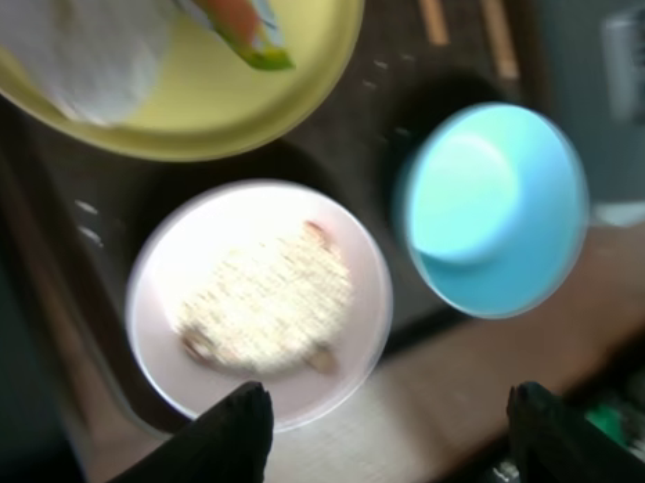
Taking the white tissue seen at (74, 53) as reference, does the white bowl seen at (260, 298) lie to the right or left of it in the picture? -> right
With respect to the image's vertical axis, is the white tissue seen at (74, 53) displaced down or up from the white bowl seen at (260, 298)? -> up
